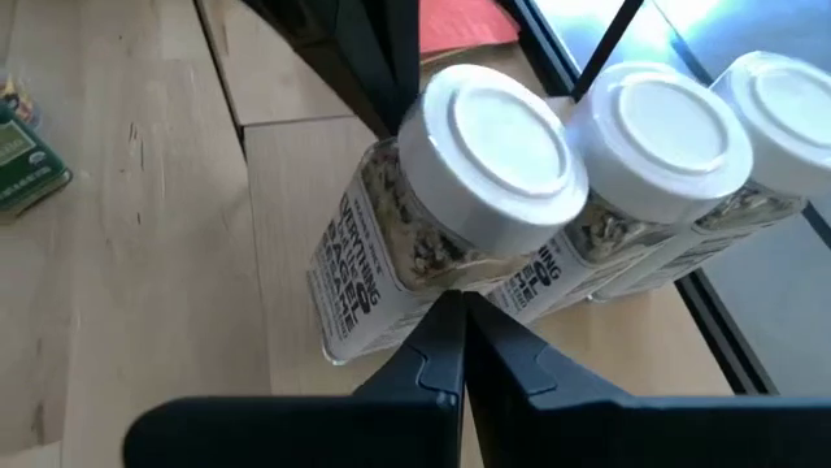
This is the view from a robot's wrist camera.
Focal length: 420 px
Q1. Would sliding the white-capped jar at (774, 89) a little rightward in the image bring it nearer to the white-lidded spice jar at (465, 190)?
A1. no

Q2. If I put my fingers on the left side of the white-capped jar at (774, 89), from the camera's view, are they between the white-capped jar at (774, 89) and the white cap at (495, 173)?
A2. yes

